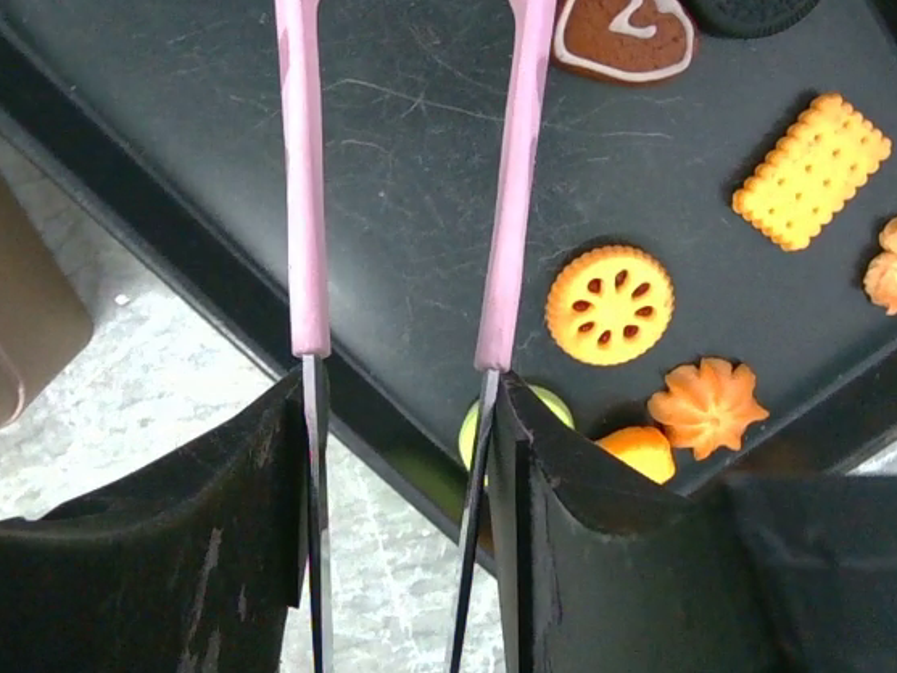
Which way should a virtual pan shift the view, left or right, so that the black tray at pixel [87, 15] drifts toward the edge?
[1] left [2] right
[2] right
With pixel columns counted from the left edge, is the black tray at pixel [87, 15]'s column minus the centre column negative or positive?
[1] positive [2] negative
[2] negative
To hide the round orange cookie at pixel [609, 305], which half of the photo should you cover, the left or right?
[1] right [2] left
[1] right
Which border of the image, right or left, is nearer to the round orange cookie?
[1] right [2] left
[1] right
